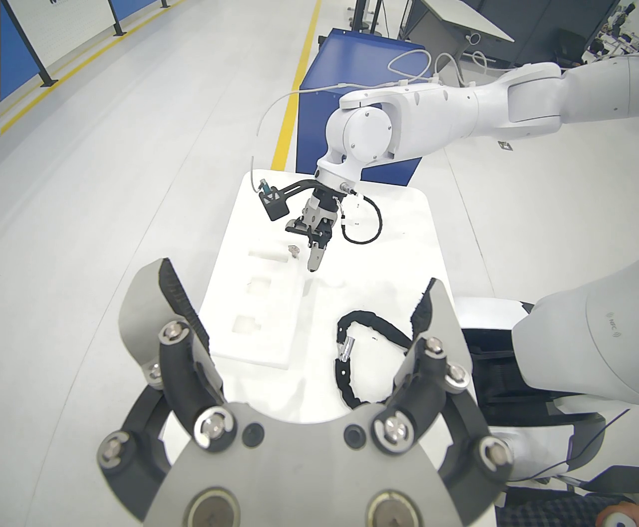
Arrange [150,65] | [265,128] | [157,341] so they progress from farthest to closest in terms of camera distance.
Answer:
1. [150,65]
2. [265,128]
3. [157,341]

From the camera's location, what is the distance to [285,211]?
0.388 metres

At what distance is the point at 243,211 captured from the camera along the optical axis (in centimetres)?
68.4

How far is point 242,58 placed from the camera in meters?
2.584

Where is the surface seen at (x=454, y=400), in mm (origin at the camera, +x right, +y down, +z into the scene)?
(48, 43, 75)

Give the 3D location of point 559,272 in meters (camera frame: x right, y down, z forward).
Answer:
(1.648, 0.027, 1.446)

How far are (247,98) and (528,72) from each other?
2412 mm

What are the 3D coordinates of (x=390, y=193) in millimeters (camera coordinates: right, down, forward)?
(276, -243, 773)

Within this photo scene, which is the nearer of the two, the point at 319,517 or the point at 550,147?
the point at 319,517

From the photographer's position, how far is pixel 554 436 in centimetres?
63.9

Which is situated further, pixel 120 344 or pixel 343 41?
pixel 120 344

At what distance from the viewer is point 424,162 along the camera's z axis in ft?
6.241

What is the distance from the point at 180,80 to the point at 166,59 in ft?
2.045

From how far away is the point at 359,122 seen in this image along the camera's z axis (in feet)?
1.119

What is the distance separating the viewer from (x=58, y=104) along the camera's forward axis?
1.992 metres

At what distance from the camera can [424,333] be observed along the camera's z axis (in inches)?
3.56

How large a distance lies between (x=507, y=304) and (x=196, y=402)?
1.171 m

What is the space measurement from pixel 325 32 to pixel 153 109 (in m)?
2.786

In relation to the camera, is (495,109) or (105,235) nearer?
(495,109)

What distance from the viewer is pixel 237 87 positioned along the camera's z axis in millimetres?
2252

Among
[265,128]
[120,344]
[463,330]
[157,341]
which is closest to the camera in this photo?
[157,341]

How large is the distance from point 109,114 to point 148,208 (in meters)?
1.292

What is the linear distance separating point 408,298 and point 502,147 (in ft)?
8.273
